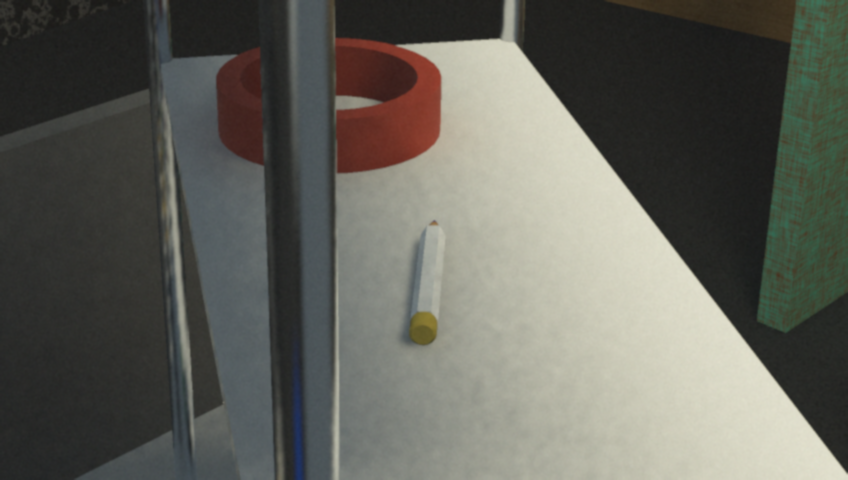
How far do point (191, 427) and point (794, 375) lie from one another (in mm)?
1812

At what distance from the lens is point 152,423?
1131 millimetres

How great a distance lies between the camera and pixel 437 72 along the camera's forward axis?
693 millimetres

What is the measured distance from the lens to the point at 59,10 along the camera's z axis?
12.877 ft

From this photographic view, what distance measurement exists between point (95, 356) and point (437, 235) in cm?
53.9

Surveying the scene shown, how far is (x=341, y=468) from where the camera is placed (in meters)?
0.470

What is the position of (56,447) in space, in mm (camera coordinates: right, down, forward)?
(-245, 138, 1071)

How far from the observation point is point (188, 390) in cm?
85.0

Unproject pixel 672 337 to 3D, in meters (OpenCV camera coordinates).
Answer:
(0.084, 0.033, 0.541)

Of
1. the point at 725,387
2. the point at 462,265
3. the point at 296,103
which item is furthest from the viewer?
the point at 462,265

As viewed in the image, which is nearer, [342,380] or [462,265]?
[342,380]

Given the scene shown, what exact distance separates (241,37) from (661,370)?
135.53 inches

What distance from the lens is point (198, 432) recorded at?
3.310ft

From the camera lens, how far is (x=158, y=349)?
1112 millimetres

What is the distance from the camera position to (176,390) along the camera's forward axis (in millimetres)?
847

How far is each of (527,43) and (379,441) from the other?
135.56 inches

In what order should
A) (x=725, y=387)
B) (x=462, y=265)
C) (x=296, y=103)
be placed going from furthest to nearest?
(x=462, y=265)
(x=725, y=387)
(x=296, y=103)

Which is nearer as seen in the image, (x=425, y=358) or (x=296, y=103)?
(x=296, y=103)

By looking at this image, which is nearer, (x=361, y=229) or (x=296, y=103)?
(x=296, y=103)

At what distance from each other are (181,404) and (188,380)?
14 millimetres

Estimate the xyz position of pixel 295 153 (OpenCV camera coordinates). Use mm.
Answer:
(-21, -14, 259)

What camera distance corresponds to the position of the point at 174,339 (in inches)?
32.80

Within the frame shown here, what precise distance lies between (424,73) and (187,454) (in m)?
0.286
